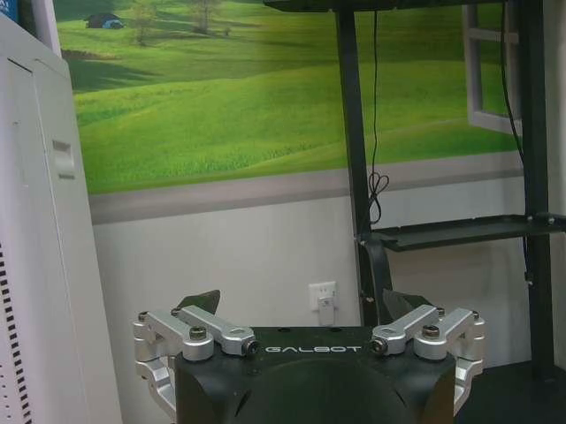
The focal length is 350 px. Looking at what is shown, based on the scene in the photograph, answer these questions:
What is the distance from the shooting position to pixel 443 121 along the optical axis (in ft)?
3.567

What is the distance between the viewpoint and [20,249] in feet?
1.759

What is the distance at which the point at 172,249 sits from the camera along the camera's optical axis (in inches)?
40.16

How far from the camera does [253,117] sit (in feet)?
3.334

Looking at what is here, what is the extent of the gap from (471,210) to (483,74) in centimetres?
43.1

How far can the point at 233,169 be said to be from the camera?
40.24 inches

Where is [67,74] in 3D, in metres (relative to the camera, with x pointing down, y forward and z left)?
(-0.310, 0.749, 0.471)

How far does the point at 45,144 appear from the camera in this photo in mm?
629

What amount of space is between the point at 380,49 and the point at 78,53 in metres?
0.862

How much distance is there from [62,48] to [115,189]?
40.4cm

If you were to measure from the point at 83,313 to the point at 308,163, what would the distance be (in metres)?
0.688

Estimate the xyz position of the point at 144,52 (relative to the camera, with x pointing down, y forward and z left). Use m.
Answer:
(-0.460, 0.966, 0.392)

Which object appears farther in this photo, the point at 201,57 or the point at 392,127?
the point at 392,127

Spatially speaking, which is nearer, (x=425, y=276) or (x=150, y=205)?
(x=150, y=205)

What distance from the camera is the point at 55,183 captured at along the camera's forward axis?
0.646m

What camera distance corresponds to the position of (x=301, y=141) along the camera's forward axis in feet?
3.408

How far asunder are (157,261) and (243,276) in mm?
255

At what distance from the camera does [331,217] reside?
1.070 m

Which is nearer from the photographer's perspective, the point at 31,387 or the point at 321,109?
the point at 31,387

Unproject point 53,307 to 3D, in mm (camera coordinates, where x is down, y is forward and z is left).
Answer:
(157, 596, 399)

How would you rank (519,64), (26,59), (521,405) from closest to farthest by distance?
(26,59), (521,405), (519,64)

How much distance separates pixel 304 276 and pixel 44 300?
0.683m

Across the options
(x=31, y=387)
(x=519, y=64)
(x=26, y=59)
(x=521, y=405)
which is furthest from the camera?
(x=519, y=64)
